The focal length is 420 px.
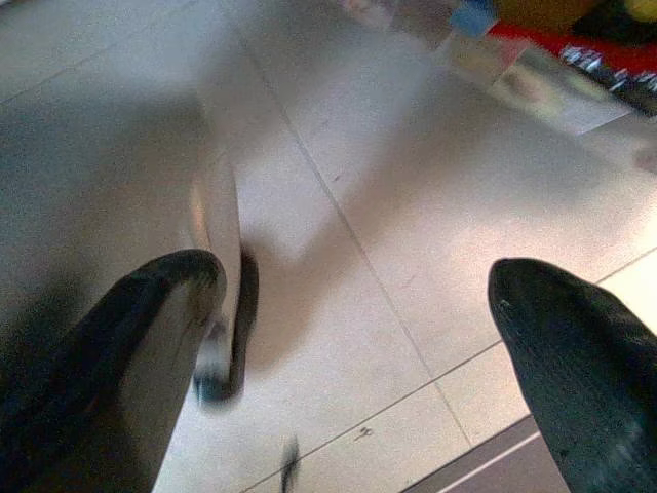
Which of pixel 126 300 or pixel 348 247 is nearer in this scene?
pixel 126 300

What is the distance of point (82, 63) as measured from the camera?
1.863ft

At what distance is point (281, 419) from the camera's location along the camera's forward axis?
58.8 cm

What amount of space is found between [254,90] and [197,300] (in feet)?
1.83

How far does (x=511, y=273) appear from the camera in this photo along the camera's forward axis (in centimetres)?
9.0

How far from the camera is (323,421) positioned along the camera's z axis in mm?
593

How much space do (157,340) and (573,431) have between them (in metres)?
0.07

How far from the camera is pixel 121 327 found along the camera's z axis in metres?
0.07

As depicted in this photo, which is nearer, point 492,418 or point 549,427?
point 549,427

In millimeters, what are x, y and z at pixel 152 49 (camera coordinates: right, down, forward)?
(-249, -270, 583)

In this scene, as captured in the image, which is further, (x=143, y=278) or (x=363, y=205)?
(x=363, y=205)

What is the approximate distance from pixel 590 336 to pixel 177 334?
0.232 ft

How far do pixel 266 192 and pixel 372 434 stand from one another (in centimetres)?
37.8

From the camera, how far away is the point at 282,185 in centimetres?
59.1

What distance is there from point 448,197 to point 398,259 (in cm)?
11.1

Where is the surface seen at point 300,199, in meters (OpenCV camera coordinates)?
(-0.041, -0.059, 0.591)

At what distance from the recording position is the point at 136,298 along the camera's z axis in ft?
0.23

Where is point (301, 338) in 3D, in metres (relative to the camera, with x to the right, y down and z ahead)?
(-0.039, 0.137, 0.589)

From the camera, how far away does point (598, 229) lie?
57.0 cm

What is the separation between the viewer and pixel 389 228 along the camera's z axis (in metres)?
0.59
